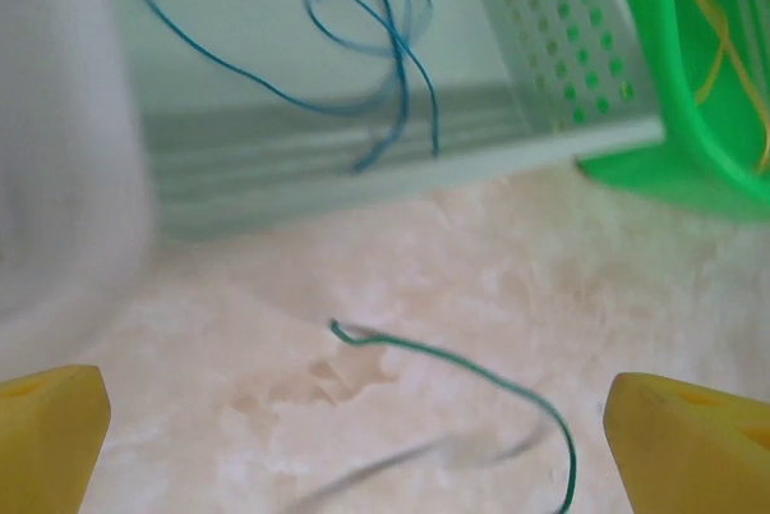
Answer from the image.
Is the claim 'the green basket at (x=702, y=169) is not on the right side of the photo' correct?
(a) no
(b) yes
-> (a)
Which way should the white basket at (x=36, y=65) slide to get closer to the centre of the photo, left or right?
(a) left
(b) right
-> (b)
